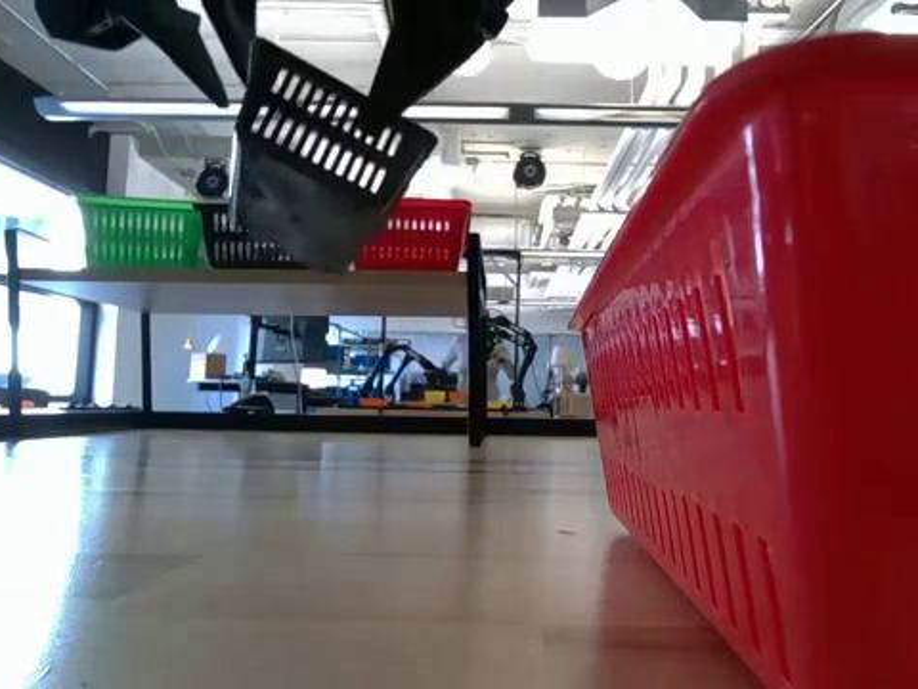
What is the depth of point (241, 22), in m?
0.398
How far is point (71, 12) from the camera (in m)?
0.389
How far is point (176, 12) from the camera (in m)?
0.408
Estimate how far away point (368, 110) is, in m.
0.353
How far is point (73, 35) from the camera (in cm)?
41.2
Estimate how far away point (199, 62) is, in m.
0.407
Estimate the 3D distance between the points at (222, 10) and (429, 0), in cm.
15.0
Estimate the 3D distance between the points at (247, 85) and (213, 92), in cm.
2.5
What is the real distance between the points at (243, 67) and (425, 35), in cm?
13.6
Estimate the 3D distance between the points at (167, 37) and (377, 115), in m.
0.157
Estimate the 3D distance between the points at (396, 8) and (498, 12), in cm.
6.7
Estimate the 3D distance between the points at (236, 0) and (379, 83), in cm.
13.6
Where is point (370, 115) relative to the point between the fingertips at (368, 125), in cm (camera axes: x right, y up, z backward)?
0.2, 0.3, 0.6
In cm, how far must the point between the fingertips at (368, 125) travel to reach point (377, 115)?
0.9
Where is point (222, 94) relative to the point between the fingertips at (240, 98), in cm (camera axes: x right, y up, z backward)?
-1.2, 0.3, -0.2
